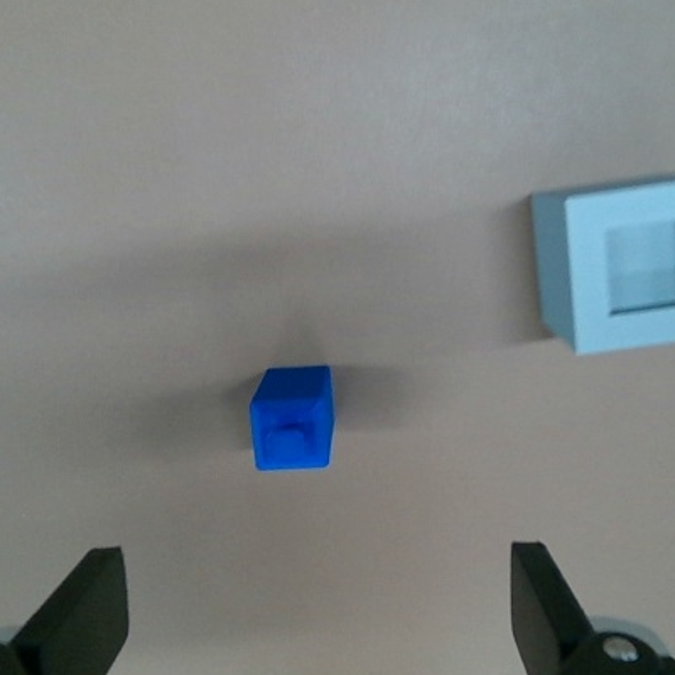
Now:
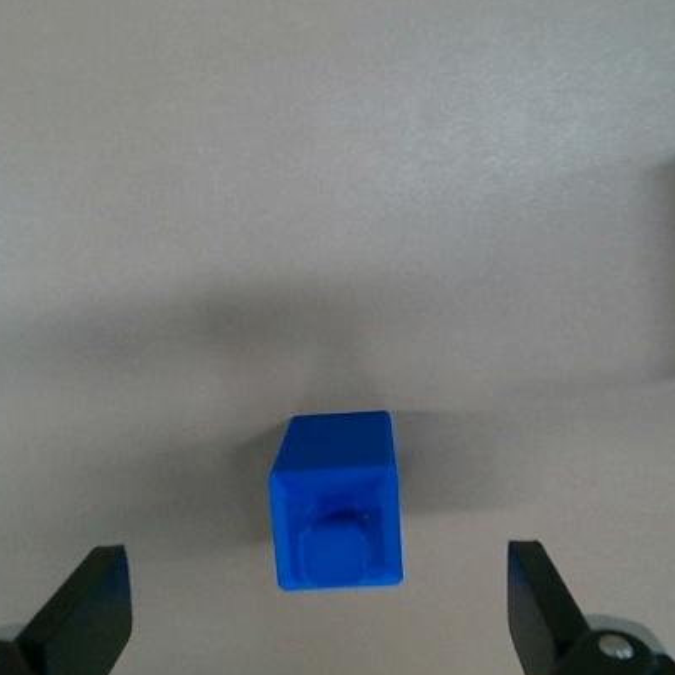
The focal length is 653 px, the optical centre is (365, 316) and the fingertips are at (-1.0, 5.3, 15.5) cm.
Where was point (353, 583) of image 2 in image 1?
[298, 466]
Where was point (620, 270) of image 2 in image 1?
[477, 275]
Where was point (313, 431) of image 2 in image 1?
[279, 377]
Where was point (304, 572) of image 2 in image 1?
[269, 459]
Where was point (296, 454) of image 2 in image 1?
[268, 391]
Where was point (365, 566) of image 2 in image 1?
[304, 455]
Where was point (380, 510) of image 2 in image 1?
[314, 422]
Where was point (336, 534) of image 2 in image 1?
[287, 435]
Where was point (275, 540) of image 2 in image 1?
[254, 440]
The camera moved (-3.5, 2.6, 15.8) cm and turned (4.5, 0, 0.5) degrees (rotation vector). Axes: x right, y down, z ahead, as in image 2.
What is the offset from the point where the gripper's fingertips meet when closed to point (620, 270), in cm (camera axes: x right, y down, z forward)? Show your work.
Same point in image 1: (477, 275)
Lens distortion: small
Corrected for the turn = (477, 275) rotated by (-4.5, 0, -0.5) degrees = (477, 325)
Parallax in x = 477 - 620 = -143 px
Pixels from centre = 477 - 365 = 112 px
Depth = (focal length × move right - pixels from centre × move ahead) / parallax = (653 × (-3.5) - 112 × 15.8) / (-143) = (-2285.5 - 1769.6) / (-143) = -4055.1 / (-143) = 28.4 cm
Right of the camera = (x - centre x) × depth / focal length = (620 - 365) × 28.4 / 653 = 11.1 cm
Down from the camera = (y - centre y) × depth / focal length = (270 - 316) × 28.4 / 653 = -2.0 cm
From the fingertips = (right, down, depth) - fingertips = (11.1, -2.0, 28.4) - (-1.0, 5.3, 15.5) = (12.1, -7.3, 12.9) cm
Between the fingers? no
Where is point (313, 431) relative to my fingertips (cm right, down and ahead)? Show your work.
Same point in image 1: (279, 377)
Lens distortion: small
Corrected for the turn = (279, 377) rotated by (-4.5, 0, -0.5) degrees = (279, 430)
Parallax in x = 279 - 313 = -34 px
Pixels from centre = 279 - 365 = -86 px
Depth = (focal length × move right - pixels from centre × move ahead) / parallax = (653 × (-3.5) - (-86) × 15.8) / (-34) = (-2285.5 - (-1358.8)) / (-34) = -926.7 / (-34) = 27.3 cm
Right of the camera = (x - centre x) × depth / focal length = (313 - 365) × 27.3 / 653 = -2.2 cm
Down from the camera = (y - centre y) × depth / focal length = (431 - 316) × 27.3 / 653 = 4.8 cm
From the fingertips = (right, down, depth) - fingertips = (-2.2, 4.8, 27.3) - (-1.0, 5.3, 15.5) = (-1.2, -0.5, 11.8) cm
Between the fingers? no
